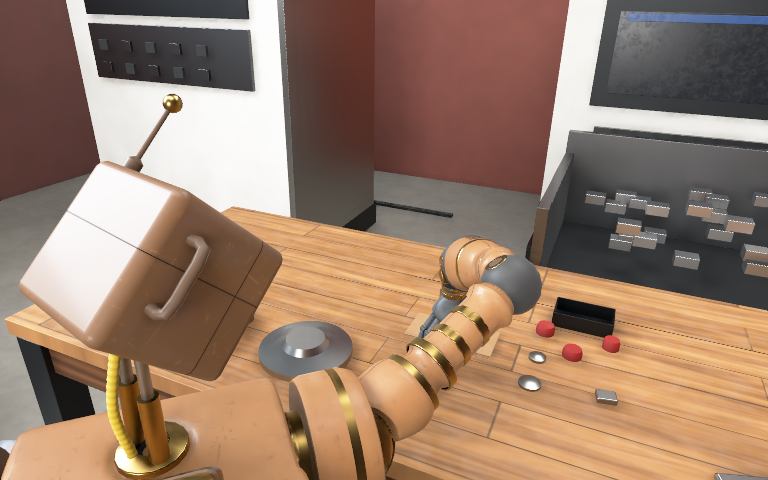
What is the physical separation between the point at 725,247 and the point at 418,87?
334.7cm

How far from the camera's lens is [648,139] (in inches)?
90.49

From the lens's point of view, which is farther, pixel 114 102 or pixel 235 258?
pixel 114 102

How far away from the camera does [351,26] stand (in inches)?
131.96

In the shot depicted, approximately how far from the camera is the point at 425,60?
4957 millimetres

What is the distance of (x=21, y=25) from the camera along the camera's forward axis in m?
4.528

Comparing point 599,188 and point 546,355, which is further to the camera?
point 599,188

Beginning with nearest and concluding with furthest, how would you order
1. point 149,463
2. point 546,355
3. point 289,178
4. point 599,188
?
point 149,463 → point 546,355 → point 599,188 → point 289,178

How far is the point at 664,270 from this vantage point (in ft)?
6.971

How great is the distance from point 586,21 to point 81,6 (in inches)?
118.94

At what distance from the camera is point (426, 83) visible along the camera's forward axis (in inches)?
198.25

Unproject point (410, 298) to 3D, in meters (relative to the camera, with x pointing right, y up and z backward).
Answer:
(0.082, -0.180, -1.622)

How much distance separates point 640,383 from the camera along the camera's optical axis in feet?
4.183

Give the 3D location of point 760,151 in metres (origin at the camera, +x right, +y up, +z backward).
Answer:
(1.532, 0.360, -2.147)

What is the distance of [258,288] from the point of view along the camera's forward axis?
55.5cm

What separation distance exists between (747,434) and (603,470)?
14.21 inches

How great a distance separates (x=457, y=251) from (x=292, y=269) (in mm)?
858

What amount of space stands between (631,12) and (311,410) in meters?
3.028

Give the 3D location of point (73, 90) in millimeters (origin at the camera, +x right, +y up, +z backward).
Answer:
(-2979, 1434, -5061)

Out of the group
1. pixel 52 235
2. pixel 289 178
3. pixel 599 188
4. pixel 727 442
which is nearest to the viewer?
pixel 52 235

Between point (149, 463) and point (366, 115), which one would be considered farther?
point (366, 115)

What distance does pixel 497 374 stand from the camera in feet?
4.258

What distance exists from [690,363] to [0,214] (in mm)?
4976
